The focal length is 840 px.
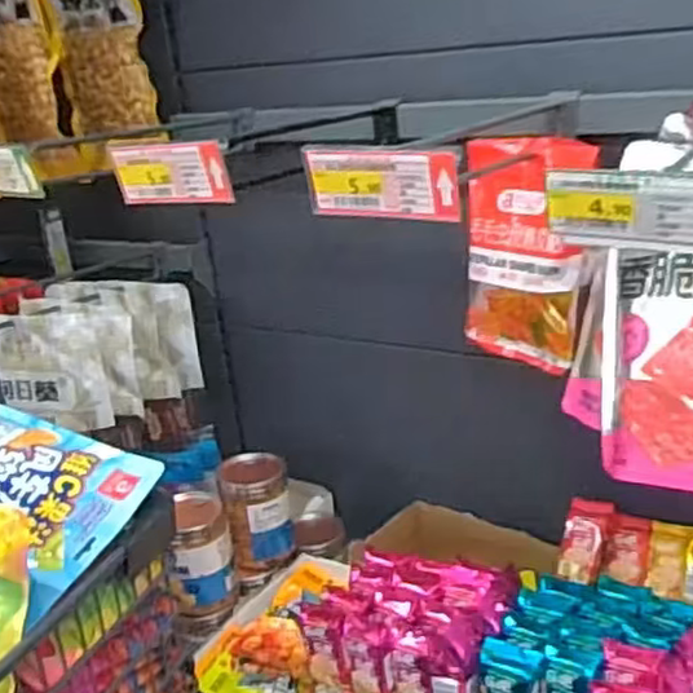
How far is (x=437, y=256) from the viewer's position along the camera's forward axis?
3.157 ft

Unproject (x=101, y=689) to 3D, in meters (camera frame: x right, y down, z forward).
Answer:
(-0.199, 0.279, 0.639)

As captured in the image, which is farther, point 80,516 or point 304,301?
point 304,301

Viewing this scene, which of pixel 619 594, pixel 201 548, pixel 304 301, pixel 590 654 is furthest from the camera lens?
pixel 304 301

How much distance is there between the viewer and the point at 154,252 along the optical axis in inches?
42.40

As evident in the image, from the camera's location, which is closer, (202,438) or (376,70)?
(376,70)

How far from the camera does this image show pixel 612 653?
0.620 meters

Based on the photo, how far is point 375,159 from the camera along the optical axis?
49.4 centimetres

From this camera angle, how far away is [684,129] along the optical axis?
0.635 meters

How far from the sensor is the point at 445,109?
2.716ft

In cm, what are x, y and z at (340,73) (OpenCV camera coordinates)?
(-0.8, -29.1, 96.6)

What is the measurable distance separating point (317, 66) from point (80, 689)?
2.277 ft

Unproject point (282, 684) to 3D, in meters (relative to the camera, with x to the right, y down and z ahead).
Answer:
(-0.064, 0.338, 0.794)

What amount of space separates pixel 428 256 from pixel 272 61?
275 millimetres

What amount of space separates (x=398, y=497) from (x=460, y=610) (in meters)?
0.415

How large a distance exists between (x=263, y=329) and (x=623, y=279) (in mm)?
604

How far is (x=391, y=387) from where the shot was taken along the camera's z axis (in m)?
1.076

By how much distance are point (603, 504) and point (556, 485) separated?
149 mm

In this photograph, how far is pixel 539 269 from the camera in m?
0.713

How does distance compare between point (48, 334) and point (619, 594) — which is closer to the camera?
point (619, 594)

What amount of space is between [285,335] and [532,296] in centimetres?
44.4

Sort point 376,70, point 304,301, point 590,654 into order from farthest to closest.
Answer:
point 304,301 → point 376,70 → point 590,654

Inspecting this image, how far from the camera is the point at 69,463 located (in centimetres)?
67.1
